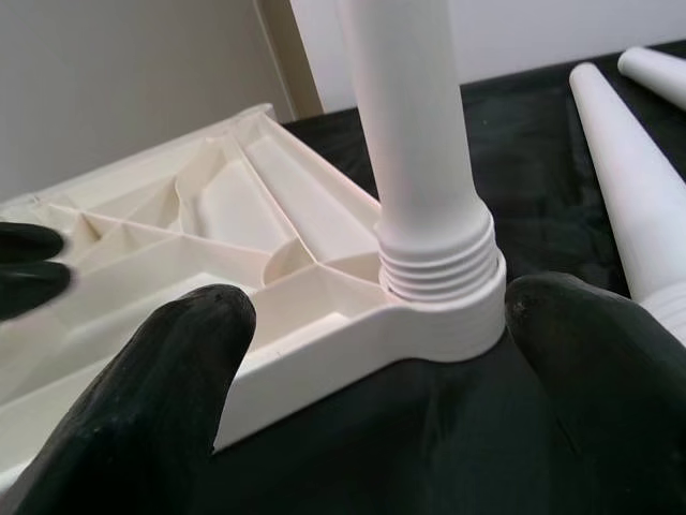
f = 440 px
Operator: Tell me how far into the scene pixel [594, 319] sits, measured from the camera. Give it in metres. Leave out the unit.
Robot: 0.07
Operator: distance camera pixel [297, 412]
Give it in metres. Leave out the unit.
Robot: 0.18
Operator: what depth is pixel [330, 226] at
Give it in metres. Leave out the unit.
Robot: 0.27
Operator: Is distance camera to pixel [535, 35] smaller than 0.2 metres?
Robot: nope
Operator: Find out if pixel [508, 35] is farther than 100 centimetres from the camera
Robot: nope
